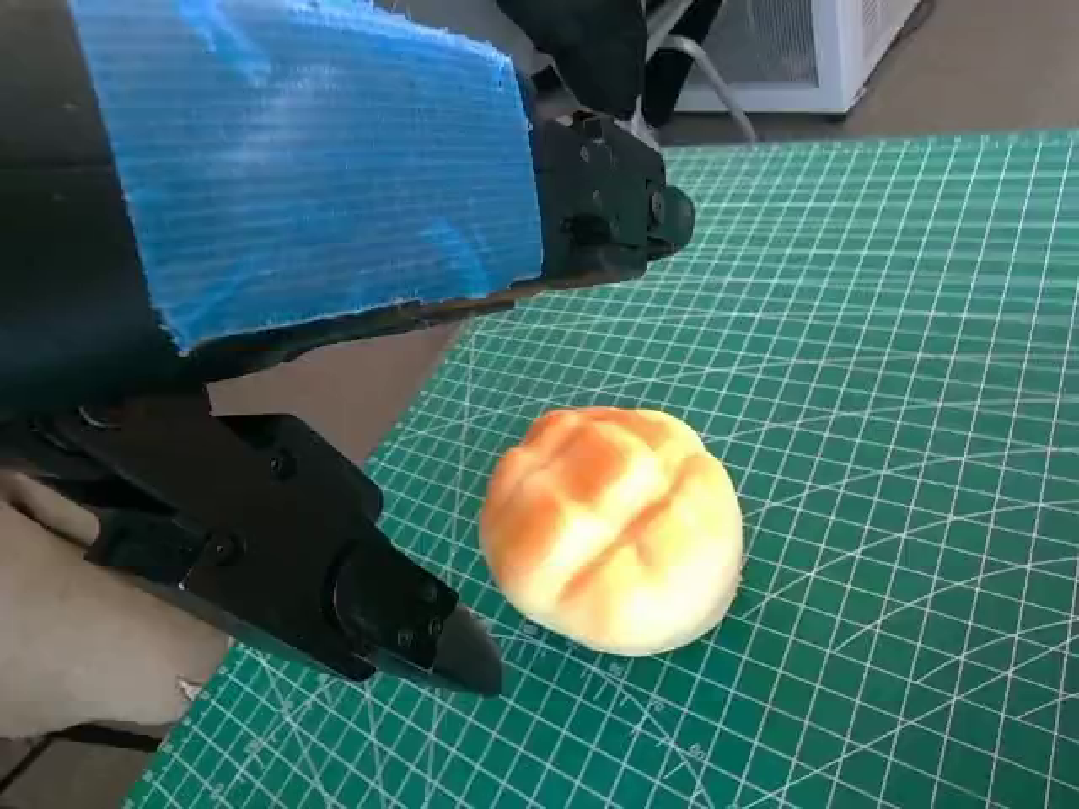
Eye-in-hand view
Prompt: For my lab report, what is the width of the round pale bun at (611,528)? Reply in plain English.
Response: To grasp the round pale bun at (611,528), the gripper must open about 7.4 centimetres.

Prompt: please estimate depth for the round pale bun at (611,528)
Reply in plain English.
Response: The distance between the lens and the round pale bun at (611,528) is 17.4 centimetres.

